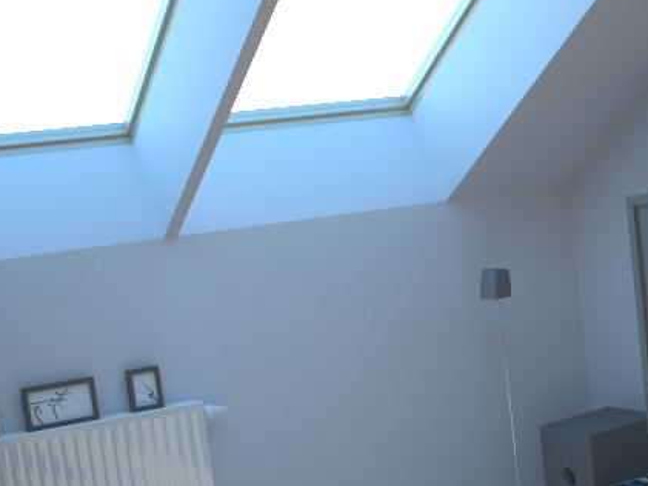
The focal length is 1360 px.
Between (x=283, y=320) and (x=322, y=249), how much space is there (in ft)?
1.20

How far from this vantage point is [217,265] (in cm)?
595

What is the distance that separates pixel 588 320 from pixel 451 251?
2.67 feet

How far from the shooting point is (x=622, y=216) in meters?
6.33

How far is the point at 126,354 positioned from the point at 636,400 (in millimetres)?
2407

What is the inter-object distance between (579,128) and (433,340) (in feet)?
3.85

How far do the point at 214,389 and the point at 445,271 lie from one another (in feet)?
4.13

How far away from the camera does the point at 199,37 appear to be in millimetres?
5124

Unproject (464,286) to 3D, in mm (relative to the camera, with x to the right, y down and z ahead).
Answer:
(662, 209, 6447)

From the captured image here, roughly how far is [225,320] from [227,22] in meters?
1.56

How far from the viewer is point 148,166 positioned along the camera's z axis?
5.91 m

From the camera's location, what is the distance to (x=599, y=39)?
5.49 m

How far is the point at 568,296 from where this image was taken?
6689mm

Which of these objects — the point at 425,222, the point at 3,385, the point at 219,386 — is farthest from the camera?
the point at 425,222

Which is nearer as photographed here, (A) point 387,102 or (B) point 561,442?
(B) point 561,442

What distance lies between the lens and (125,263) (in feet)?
19.0

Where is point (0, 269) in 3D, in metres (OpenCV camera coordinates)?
(-1.31, 0.11, 5.57)

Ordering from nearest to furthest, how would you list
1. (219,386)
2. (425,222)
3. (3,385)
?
1. (3,385)
2. (219,386)
3. (425,222)

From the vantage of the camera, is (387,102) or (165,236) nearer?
(165,236)

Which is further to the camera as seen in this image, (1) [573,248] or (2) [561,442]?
(1) [573,248]

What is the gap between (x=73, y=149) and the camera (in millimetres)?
5960

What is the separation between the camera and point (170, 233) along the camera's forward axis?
5.83 m

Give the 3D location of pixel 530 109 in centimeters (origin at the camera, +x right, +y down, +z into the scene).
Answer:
(87, -56, 585)
